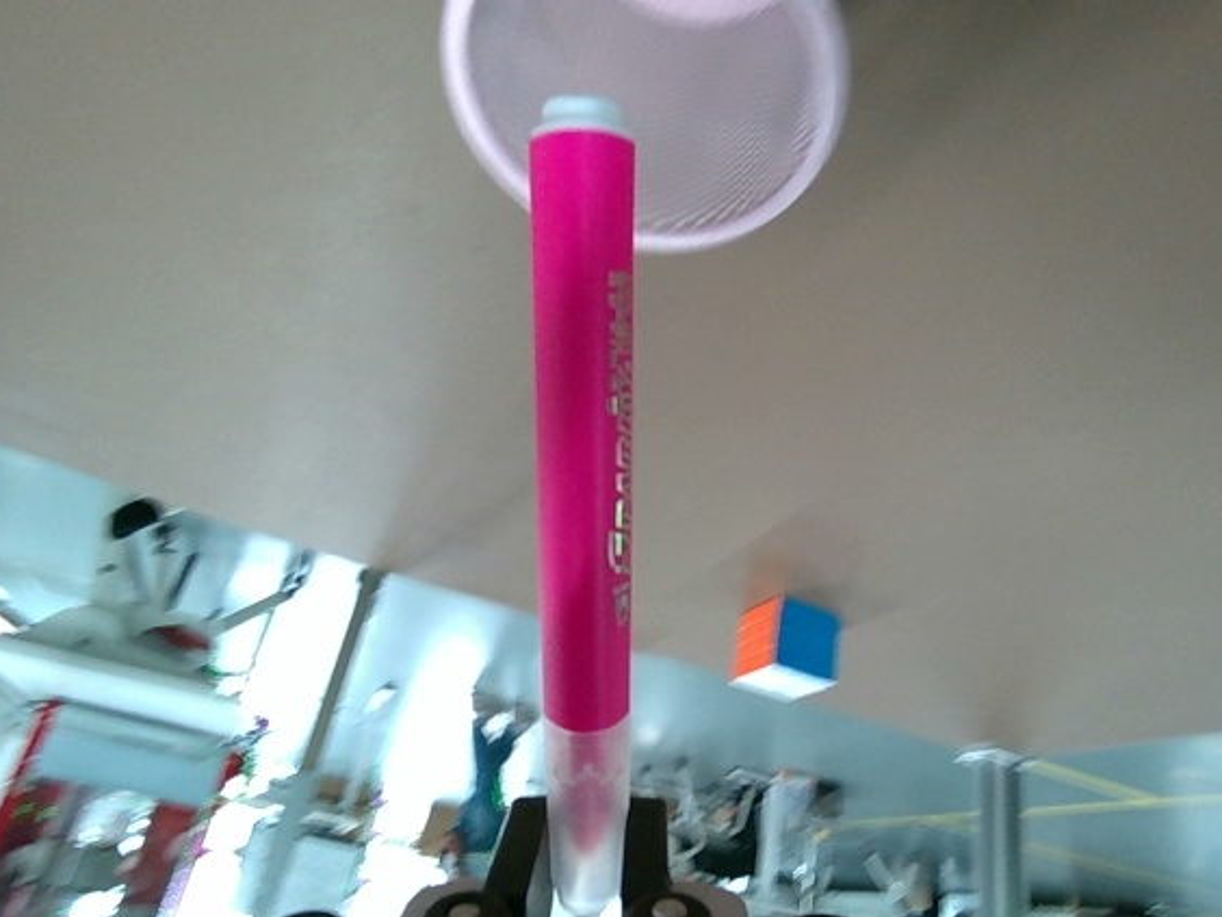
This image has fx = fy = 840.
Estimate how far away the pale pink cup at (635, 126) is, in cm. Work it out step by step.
Physical size: about 9.9 cm
Edges: (458, 126), (839, 126)
Size in the image = 839 - 458 = 381 px
Depth = focal length * physical size / size in the image = 840 * 9.9 / 381 = 21.8 cm
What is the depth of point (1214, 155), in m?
0.279
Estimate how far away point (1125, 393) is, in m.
0.399
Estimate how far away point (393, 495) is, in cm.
64.4
